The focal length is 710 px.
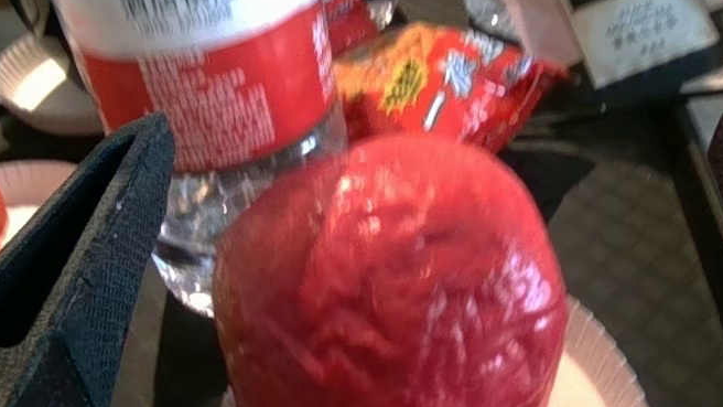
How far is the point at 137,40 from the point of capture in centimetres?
17.1

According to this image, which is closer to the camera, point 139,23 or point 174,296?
point 139,23

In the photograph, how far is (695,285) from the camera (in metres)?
0.238

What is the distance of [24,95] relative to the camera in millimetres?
361

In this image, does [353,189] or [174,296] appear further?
[174,296]

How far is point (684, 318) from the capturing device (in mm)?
229

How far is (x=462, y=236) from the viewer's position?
0.149 m

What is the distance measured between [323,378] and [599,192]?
16.7 cm

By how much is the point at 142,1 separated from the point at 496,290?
0.336ft

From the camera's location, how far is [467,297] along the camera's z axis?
5.73 inches

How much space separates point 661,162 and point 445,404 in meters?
0.182

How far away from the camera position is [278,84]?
7.37 inches

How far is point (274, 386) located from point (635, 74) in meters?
0.219

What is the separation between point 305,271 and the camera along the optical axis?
0.148 m

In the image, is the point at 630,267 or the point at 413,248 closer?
the point at 413,248

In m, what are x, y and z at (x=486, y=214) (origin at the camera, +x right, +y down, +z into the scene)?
(0.027, 0.002, 0.153)

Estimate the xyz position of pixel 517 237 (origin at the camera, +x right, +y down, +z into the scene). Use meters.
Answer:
(0.033, 0.007, 0.154)

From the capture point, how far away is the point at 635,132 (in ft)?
0.982

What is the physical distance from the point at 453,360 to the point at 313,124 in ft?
0.277

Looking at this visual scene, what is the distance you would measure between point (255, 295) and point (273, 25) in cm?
6.7

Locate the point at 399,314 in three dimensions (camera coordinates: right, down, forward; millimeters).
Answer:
(7, 21, 142)
